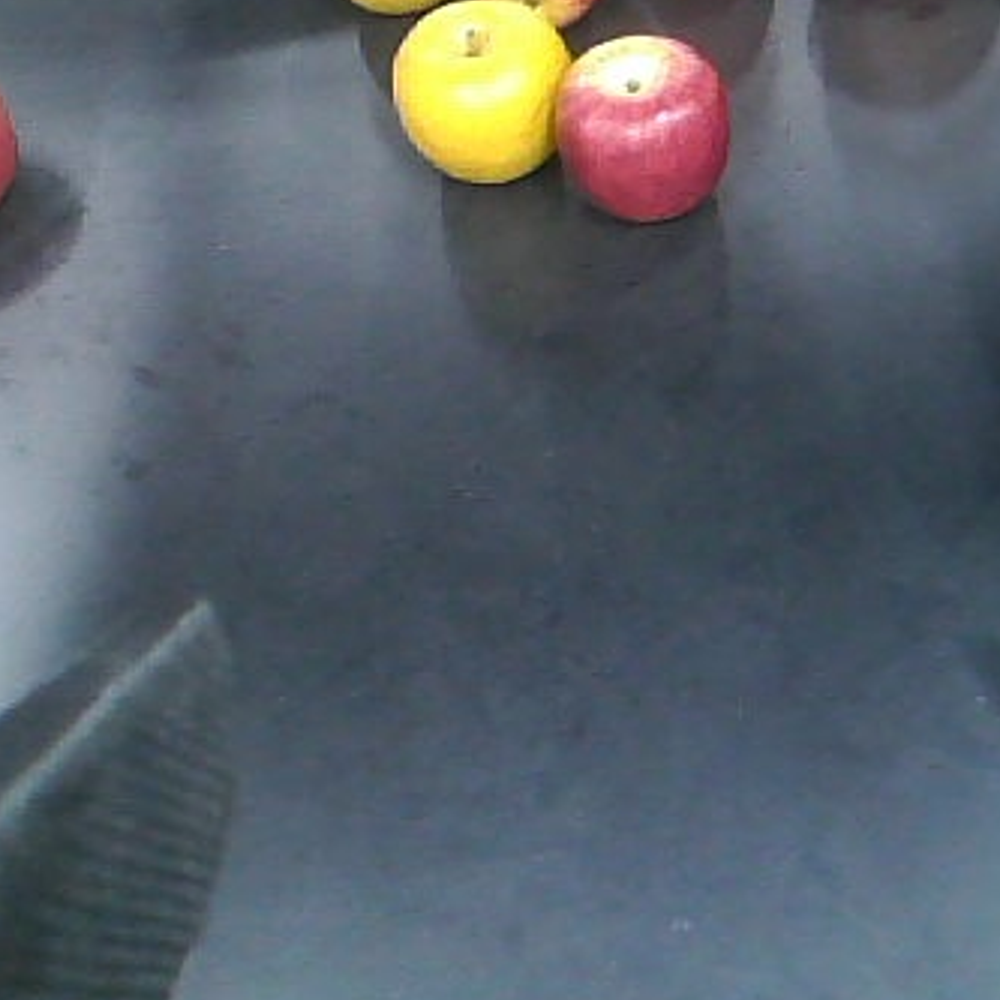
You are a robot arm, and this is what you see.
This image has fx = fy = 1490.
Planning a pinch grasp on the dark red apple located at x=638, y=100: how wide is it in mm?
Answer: ~71 mm
